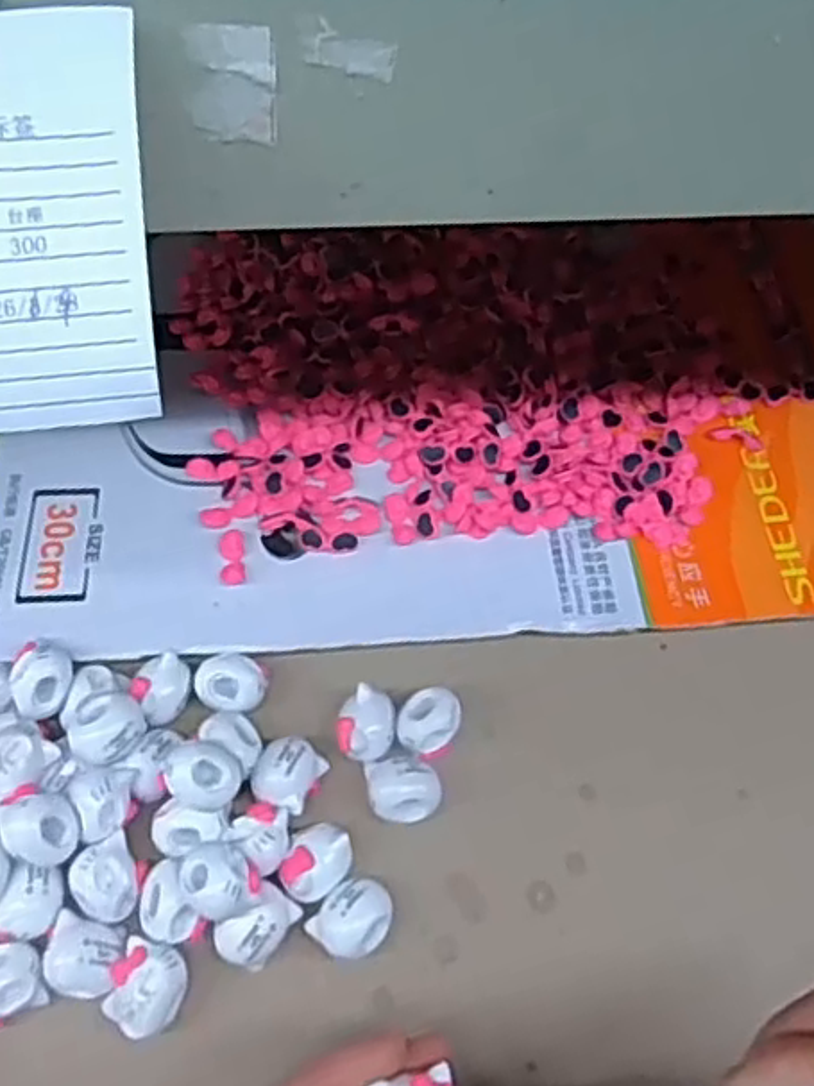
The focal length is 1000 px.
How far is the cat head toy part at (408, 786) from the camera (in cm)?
35.9
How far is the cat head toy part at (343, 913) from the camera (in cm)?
33.6
